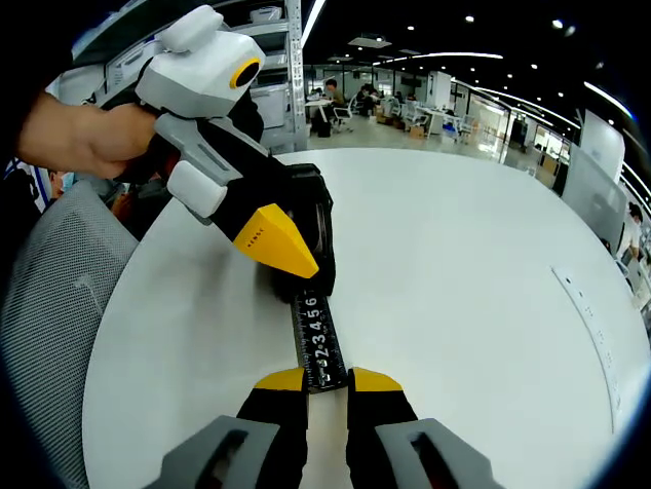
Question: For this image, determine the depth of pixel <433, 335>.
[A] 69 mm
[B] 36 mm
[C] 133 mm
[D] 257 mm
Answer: C

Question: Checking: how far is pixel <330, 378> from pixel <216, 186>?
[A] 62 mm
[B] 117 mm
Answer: B

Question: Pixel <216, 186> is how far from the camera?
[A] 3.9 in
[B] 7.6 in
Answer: A

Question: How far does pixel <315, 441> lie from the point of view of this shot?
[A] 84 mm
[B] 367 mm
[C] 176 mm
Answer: A

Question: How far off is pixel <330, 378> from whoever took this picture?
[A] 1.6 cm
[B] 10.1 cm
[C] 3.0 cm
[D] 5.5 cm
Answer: B

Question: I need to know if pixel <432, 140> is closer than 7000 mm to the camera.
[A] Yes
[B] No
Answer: A

